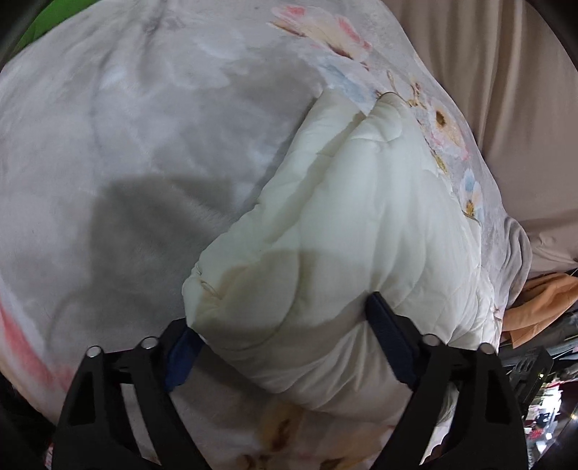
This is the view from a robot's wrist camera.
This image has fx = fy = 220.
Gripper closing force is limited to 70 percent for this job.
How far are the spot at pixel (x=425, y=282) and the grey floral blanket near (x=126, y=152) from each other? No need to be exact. approximately 209mm
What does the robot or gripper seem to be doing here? It seems to be handling a crumpled piece of white fabric, perhaps to fold or move it.
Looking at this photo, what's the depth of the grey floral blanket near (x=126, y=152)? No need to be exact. approximately 102mm
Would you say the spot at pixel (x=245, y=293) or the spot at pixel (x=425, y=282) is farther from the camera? the spot at pixel (x=425, y=282)
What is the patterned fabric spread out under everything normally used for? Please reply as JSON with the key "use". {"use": "covering a surface such as a bed or table"}
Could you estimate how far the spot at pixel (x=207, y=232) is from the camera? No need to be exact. approximately 123mm
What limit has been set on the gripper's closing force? The gripper's closing force is limited to 70 percent.
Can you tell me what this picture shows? A close-up view shows a bunched-up, shiny white cloth lying on a grey fabric with a floral pattern, with dark gripper parts along the bottom edge.
